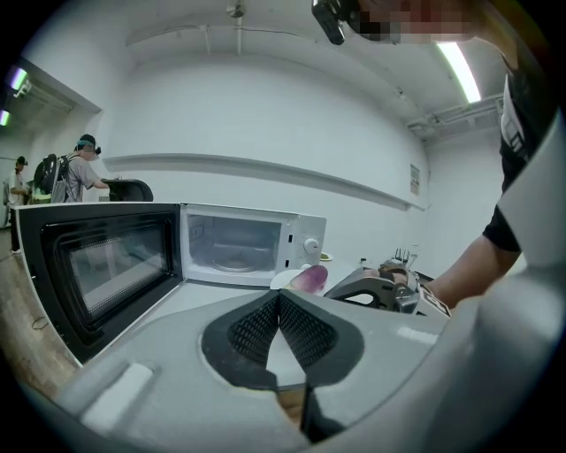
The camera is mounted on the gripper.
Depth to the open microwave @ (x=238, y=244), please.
roughly 0.650 m
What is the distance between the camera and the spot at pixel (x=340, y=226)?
roughly 1.738 m
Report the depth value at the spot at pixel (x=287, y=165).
roughly 1.368 m
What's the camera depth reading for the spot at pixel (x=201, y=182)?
roughly 1.321 m
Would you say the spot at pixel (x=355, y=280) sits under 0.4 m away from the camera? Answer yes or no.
yes
